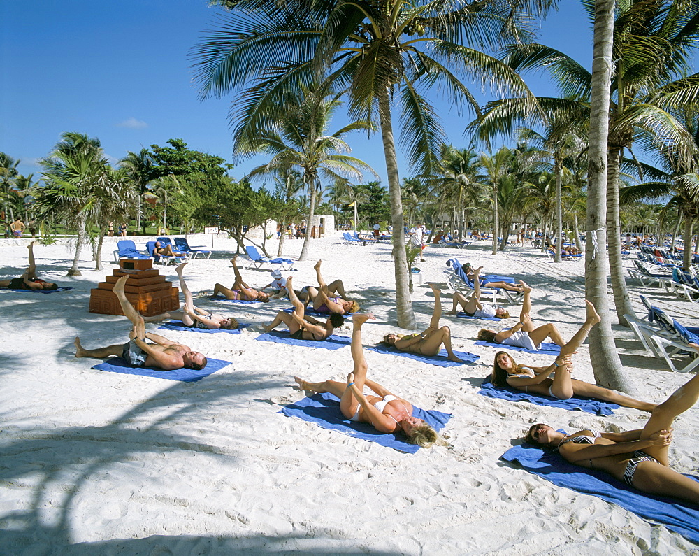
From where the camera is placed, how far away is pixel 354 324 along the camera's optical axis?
400 cm

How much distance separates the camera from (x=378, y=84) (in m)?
6.48

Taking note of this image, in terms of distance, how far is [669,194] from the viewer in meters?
13.9

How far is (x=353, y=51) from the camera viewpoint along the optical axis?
24.6 ft

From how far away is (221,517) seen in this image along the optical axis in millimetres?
2533

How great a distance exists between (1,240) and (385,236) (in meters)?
28.0

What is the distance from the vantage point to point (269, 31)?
7086mm

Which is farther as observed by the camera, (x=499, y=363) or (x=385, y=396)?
(x=499, y=363)

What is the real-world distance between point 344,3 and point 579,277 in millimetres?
14426

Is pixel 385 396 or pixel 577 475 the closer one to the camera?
pixel 577 475

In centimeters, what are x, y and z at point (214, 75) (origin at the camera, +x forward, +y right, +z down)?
(714, -228, -341)

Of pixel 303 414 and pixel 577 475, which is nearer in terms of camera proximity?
pixel 577 475

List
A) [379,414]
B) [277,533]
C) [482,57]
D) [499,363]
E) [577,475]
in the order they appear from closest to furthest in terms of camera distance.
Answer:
[277,533]
[577,475]
[379,414]
[499,363]
[482,57]

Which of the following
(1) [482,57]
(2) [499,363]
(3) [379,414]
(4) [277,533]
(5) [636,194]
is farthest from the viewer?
(5) [636,194]

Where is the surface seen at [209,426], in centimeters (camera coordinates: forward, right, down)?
(371, -123, 130)

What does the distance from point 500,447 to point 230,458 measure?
221 centimetres

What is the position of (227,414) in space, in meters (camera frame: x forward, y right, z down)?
(3.97, -1.14, 1.28)

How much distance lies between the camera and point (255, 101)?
24.8 feet

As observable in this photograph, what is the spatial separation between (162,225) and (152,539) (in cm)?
3951

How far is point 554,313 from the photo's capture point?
953 cm

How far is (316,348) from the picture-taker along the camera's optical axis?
6398 mm

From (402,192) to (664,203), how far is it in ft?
108

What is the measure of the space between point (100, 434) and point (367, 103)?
5.55 m
